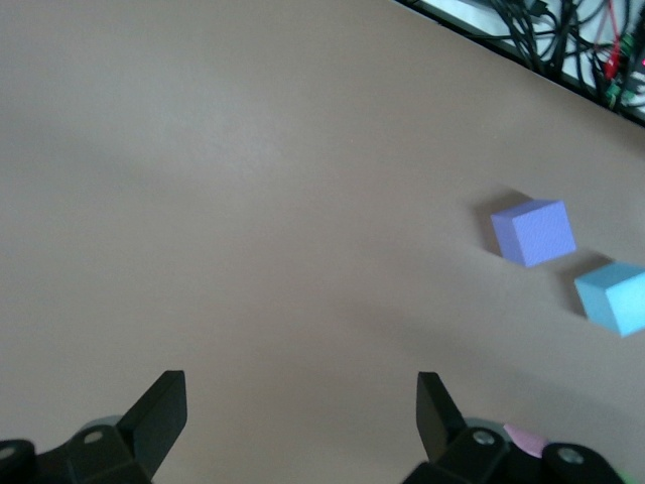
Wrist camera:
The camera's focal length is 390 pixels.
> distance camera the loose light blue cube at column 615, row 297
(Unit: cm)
45.1
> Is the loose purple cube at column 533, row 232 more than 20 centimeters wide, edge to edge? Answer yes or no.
No
